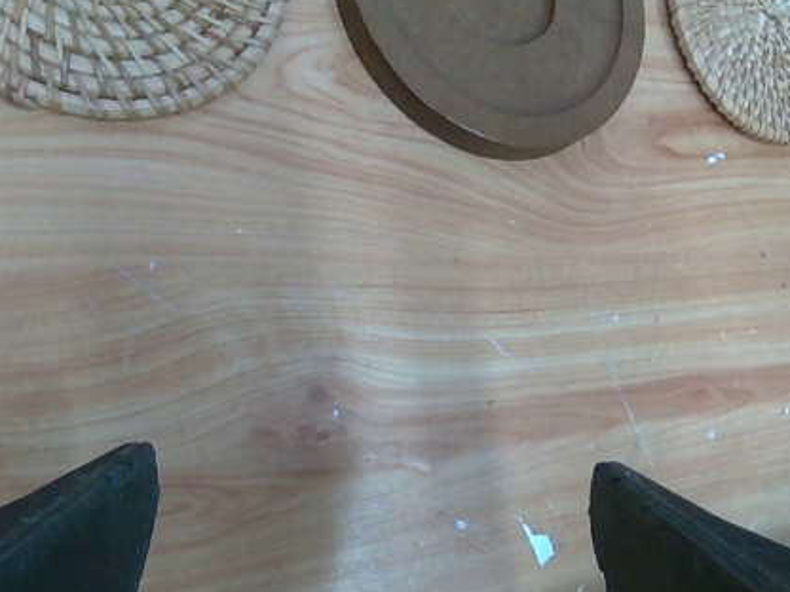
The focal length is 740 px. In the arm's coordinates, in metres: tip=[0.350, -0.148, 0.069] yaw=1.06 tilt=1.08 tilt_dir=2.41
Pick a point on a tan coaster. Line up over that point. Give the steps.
Tan coaster: pixel (82, 16)
Spot straight below the gripper: (294, 476)
Error right in the picture ≈ -0.064 m
Error up in the picture ≈ 0.113 m
Picture right, in the arm's axes = (cos(yaw), sin(yaw)) = (cos(1.06), sin(1.06)) = (0.489, 0.872)
Picture up, in the arm's axes = (-sin(yaw), cos(yaw)) = (-0.872, 0.489)
Move = error right × picture right + error up × picture up = -0.064 × (0.489, 0.872) + 0.113 × (-0.872, 0.489) = (-0.130, -0.001) m
New position = tip + move = (0.350, -0.148) + (-0.130, -0.001) = (0.220, -0.149) m
Distance to move = √((-0.130)² + (-0.001)²) = 0.130 m
Lined up to begin with (within 0.02 m)? 0.130 ≥ 0.02, so no
